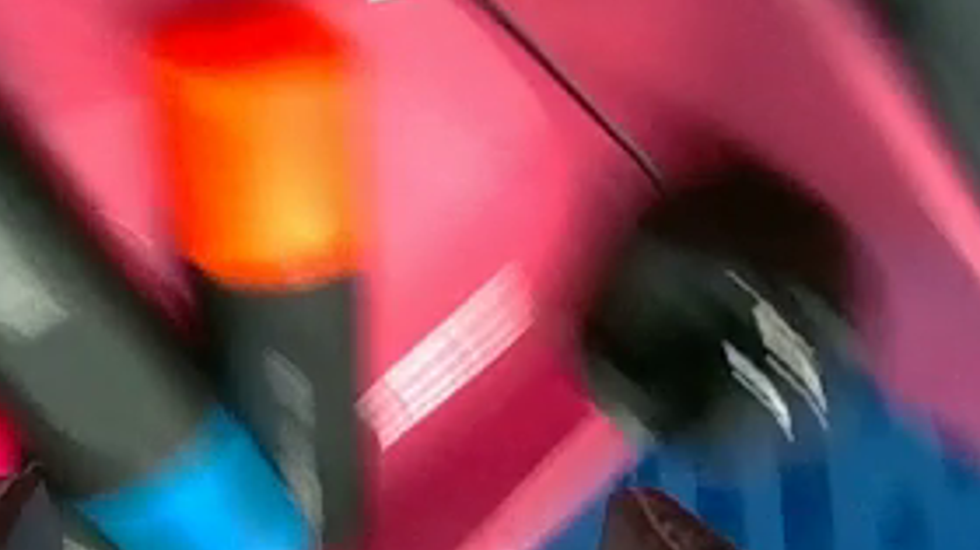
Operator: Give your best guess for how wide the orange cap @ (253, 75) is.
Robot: 3 cm.
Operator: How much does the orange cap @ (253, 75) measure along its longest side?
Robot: 4 cm.
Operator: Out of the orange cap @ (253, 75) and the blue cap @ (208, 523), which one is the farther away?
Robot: The blue cap.
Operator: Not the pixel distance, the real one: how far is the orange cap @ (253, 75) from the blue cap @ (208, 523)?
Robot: 7 cm.
